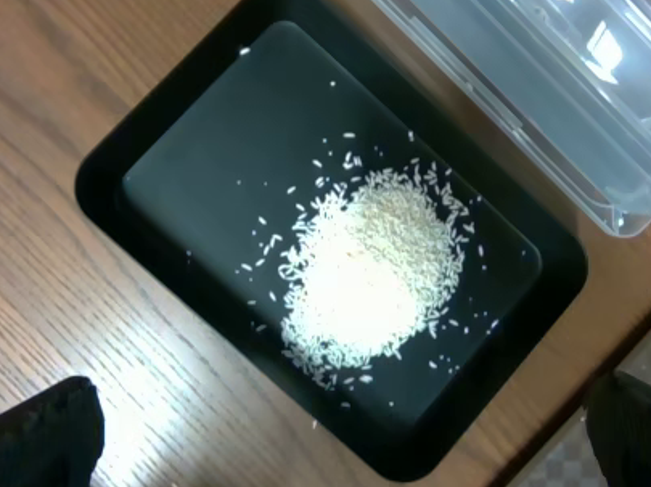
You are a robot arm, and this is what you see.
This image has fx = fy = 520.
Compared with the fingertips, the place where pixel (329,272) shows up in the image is higher.
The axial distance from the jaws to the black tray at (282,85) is 0.28m.
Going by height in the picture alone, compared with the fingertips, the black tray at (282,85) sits higher.
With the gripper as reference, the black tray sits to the left.
